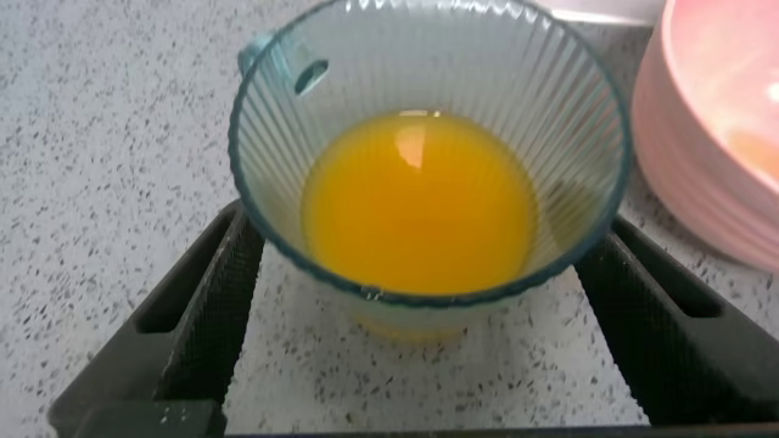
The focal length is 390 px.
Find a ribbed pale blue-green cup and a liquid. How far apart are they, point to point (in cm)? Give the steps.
Ribbed pale blue-green cup: pixel (480, 60), depth: about 11.4 cm
Liquid: pixel (420, 196), depth: about 12.3 cm
Gap in the image plane: about 4.3 cm
Depth gap = 12.3 - 11.4 = 0.9 cm
Distance = sqrt(gap in the image plane^2 + depth gap^2) = sqrt(4.3^2 + 0.9^2) = 4.4 cm
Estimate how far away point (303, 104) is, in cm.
11.2
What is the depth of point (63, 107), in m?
0.23
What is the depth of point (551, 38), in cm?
9.7
